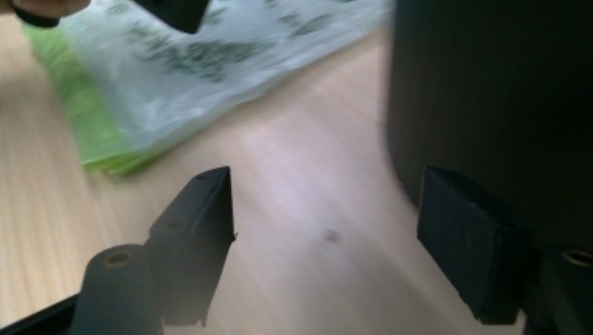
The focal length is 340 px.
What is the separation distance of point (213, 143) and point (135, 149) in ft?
0.153

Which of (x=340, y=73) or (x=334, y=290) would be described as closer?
(x=334, y=290)

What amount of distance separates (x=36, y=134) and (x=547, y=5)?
0.923 feet

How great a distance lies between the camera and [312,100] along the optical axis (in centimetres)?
22.0

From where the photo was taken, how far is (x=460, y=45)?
0.102 metres

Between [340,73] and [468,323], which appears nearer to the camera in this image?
[468,323]

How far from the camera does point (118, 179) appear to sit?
0.199 meters

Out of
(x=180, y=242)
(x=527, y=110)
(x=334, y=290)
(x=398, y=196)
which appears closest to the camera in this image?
(x=180, y=242)

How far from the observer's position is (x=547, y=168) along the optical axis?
99mm

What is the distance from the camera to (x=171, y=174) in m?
0.197

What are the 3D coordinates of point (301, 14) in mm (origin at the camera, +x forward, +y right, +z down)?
(283, 5, -129)

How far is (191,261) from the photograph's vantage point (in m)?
0.069

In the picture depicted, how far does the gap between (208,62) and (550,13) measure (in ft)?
0.735

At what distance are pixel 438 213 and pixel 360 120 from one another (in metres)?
0.125

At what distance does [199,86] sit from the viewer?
239 mm

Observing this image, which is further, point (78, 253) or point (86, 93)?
point (86, 93)

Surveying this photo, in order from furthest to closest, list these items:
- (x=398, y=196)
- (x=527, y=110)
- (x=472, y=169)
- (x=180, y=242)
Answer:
(x=398, y=196)
(x=472, y=169)
(x=527, y=110)
(x=180, y=242)

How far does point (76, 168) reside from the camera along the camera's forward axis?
207 mm

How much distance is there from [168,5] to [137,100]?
0.328ft

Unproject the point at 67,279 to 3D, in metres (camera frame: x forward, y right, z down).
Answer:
(0.165, -0.113, 0.055)

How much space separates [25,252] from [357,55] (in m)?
0.235

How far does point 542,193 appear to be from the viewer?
106 mm

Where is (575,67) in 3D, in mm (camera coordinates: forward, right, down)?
(78, 65, -24)
